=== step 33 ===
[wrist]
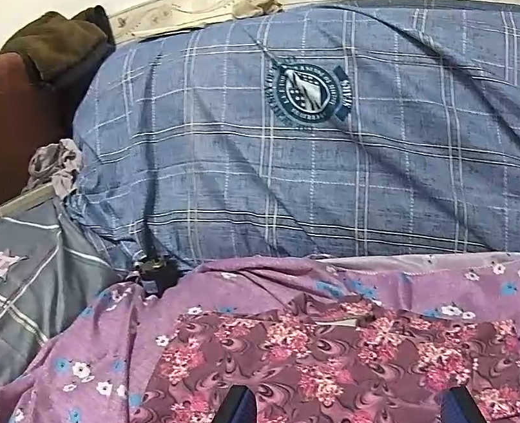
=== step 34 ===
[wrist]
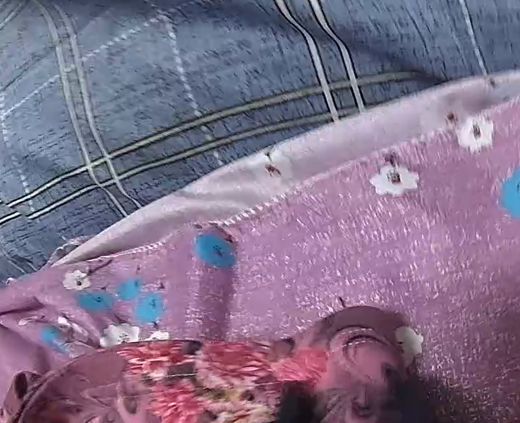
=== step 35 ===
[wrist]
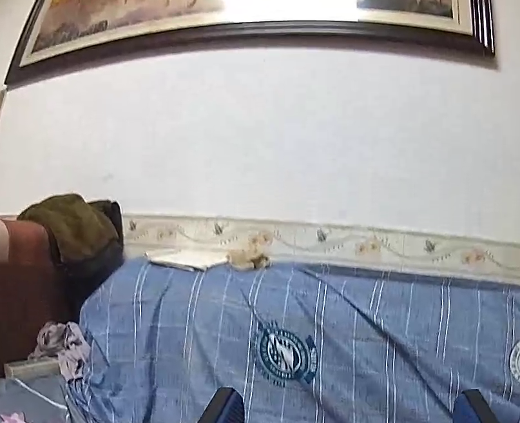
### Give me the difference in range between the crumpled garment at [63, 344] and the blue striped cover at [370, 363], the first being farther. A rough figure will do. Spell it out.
nineteen centimetres

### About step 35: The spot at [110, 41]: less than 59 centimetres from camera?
no

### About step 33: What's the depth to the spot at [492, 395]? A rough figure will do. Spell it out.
twenty-nine centimetres

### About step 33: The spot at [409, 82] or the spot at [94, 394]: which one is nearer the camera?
the spot at [94, 394]

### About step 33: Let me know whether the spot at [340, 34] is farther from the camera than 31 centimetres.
yes

